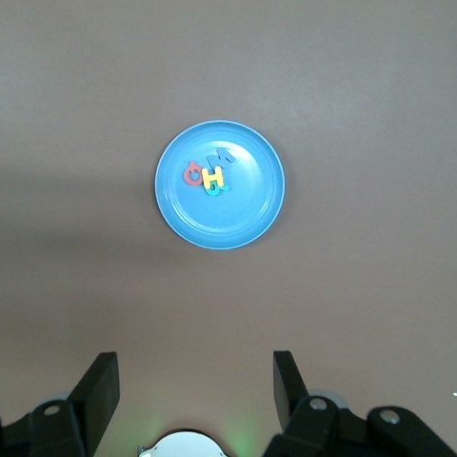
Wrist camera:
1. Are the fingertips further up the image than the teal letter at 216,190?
No.
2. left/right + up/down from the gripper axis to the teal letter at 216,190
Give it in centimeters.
Right 0.9 centimeters and up 7.3 centimeters.
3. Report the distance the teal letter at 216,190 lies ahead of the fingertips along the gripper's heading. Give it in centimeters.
Approx. 42.2 centimeters.
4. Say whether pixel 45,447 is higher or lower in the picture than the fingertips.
Lower.
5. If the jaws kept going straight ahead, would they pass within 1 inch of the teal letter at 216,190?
no
